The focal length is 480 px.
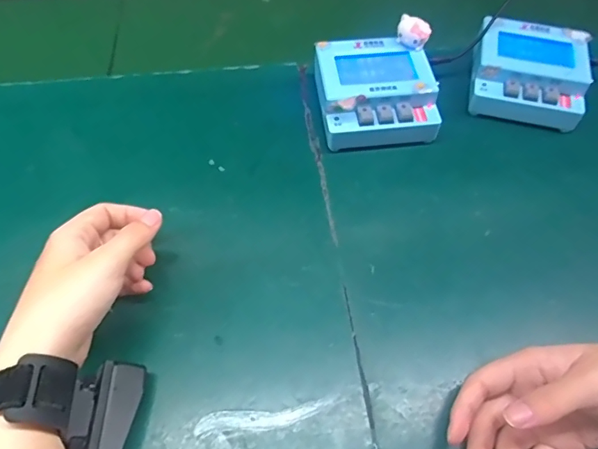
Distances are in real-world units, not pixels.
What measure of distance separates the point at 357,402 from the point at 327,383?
23mm

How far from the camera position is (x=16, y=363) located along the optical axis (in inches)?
10.41

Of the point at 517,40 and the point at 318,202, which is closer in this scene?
the point at 318,202

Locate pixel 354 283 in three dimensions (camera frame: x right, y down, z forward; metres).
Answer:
(0.043, 0.045, 0.368)

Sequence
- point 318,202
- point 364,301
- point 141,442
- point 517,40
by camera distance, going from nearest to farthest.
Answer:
point 141,442, point 364,301, point 318,202, point 517,40

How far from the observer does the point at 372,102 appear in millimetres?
410

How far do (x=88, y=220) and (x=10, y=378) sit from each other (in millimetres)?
111

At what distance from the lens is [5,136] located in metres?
0.446

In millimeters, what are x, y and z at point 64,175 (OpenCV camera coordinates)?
(-201, -43, 426)

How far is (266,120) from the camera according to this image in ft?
1.490

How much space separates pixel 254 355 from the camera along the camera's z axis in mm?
344

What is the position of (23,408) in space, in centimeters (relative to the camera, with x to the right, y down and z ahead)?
(-13.5, 9.0, 25.2)

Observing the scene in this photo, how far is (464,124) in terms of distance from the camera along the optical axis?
1.467 feet

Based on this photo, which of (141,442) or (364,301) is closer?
(141,442)

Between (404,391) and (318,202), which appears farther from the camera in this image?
(318,202)

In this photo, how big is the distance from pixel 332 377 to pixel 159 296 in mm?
139

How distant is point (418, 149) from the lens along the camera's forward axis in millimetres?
436

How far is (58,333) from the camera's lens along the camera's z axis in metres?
0.274

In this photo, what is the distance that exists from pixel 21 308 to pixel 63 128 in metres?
0.219

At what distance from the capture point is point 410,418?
32.0 cm

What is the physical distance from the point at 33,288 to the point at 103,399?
77mm

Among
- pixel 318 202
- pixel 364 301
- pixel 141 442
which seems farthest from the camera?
pixel 318 202

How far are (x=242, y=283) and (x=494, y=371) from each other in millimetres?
185
